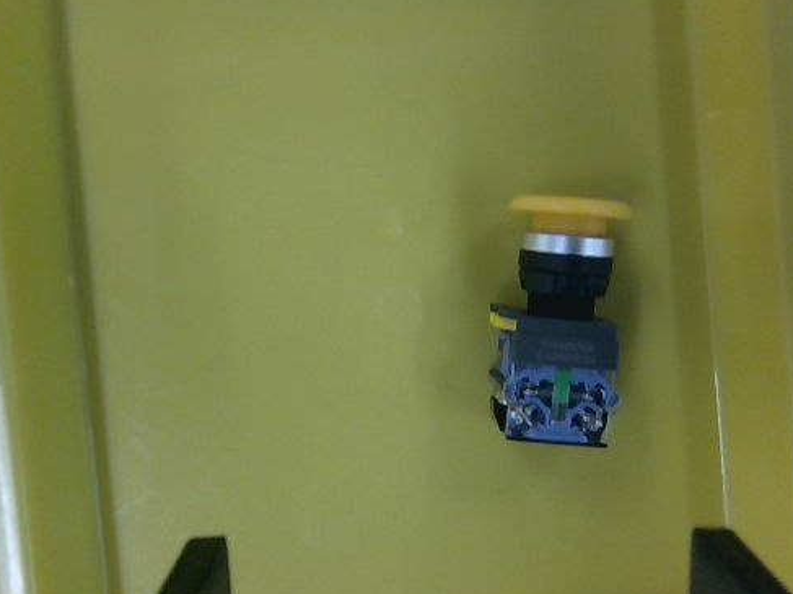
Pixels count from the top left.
Your fingertips get to the yellow cap at (x=567, y=215) if you move the hand 4.8 centimetres right, 6.7 centimetres up and 11.8 centimetres forward.
